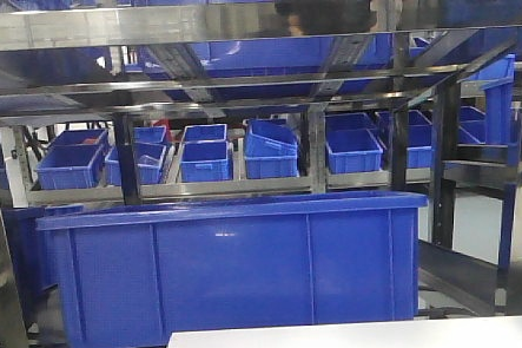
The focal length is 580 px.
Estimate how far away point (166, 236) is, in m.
0.71
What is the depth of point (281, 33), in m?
0.63
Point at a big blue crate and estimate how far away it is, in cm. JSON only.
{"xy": [231, 271], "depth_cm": 72.0}
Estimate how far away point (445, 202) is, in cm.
137.1
